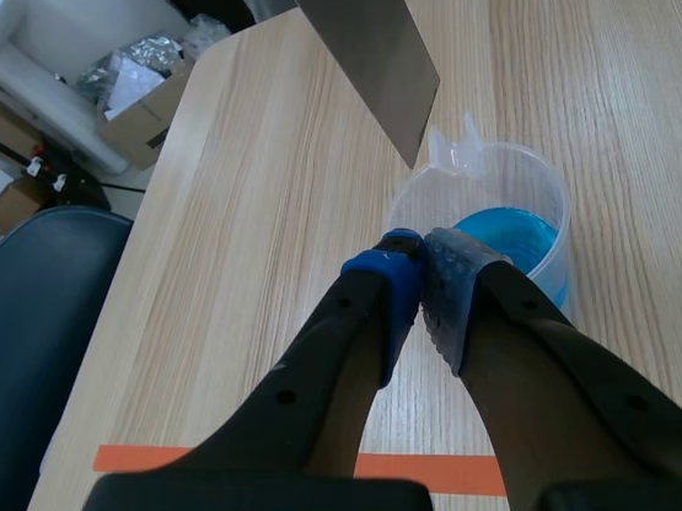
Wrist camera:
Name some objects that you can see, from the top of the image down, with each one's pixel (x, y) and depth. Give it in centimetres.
1. clear plastic bag: [207, 31]; 207.2 cm
2. cardboard box: [139, 133]; 202.5 cm
3. clear plastic cup: [508, 197]; 28.1 cm
4. blue liquid: [522, 236]; 28.3 cm
5. orange tape strip: [456, 474]; 26.5 cm

